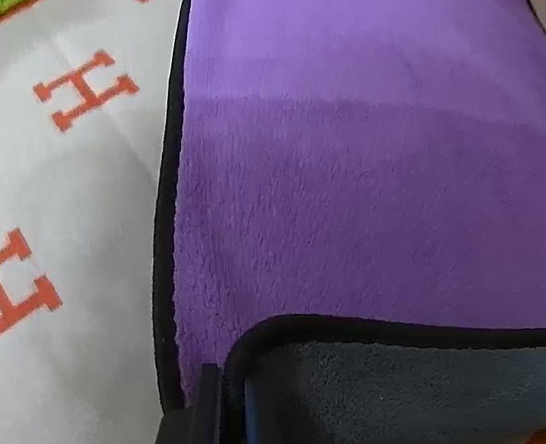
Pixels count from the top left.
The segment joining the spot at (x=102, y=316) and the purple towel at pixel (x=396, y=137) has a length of 0.156 meters.
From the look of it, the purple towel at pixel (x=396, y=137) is 0.196 meters from the camera.
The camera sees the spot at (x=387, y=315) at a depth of 0.159 meters.
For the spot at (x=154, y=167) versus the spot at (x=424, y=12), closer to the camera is the spot at (x=154, y=167).
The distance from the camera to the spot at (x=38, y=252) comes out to 0.159 meters.
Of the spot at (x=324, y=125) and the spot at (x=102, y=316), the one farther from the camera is the spot at (x=324, y=125).
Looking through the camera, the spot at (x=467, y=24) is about 0.250 meters away.
